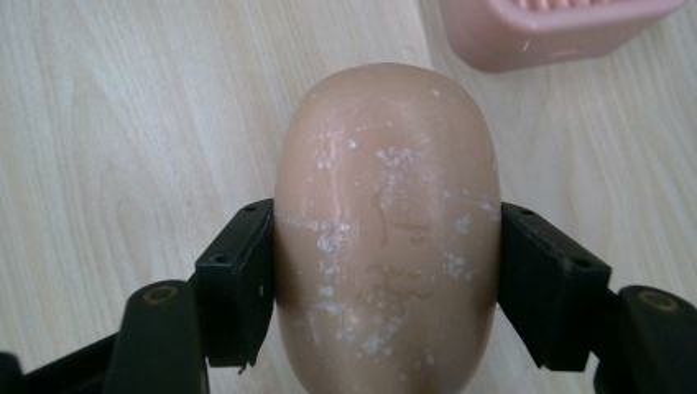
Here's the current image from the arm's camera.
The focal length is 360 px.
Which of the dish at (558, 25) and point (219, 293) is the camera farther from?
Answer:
dish at (558, 25)
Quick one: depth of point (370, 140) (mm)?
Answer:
73
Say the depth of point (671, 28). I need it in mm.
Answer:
164
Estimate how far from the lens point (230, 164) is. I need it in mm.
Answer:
146
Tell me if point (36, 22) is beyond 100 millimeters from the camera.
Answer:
yep
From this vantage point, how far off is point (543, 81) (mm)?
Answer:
158
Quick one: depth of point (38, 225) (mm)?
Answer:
139
